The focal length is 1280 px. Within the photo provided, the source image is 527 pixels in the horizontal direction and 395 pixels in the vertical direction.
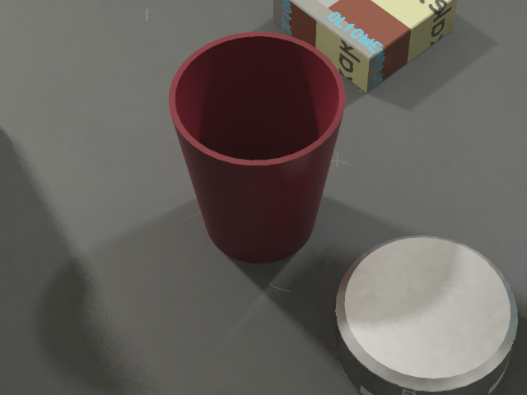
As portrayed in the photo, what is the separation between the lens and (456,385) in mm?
573

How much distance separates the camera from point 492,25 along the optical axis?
2.457ft

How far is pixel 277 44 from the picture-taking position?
0.615 m

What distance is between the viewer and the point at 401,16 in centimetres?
71.5

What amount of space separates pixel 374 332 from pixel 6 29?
307 millimetres

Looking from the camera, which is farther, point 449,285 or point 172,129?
point 172,129

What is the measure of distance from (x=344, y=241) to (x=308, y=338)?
0.200 ft

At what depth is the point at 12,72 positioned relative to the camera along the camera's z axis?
2.399ft

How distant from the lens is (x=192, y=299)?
639 millimetres

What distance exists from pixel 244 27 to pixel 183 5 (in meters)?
0.041

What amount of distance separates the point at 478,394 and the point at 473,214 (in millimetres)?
114

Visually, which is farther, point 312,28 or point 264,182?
point 312,28

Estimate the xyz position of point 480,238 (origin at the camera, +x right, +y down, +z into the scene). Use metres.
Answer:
(0.112, 0.021, 0.659)

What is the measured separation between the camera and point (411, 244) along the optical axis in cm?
61.4

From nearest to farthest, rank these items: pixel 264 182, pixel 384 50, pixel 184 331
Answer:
pixel 264 182 → pixel 184 331 → pixel 384 50

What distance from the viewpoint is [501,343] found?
0.581 metres

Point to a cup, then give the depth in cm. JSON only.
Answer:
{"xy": [258, 121], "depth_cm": 65.2}

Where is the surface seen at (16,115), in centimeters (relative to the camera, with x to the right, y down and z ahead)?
(-13.8, -4.6, 71.2)
